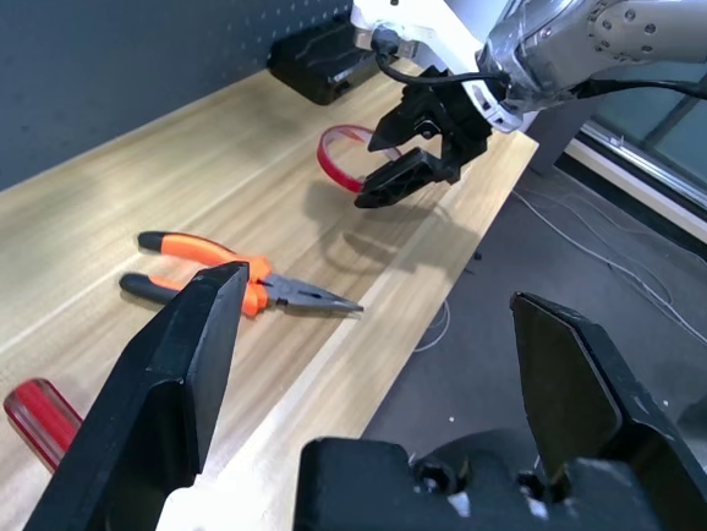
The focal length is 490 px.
Input: does the surface at (503, 163) sit closer to the lens than the surface at (34, 345) does
Output: No
Input: I'd like the distance from the camera to the surface at (36, 233).
Output: About 0.327 m
Input: Depth comparison between the surface at (39, 11) and the surface at (510, 335): which is farther?
Output: The surface at (510, 335)
Input: I want to know how far the surface at (510, 335) is from the surface at (503, 163).
Output: About 0.812 m
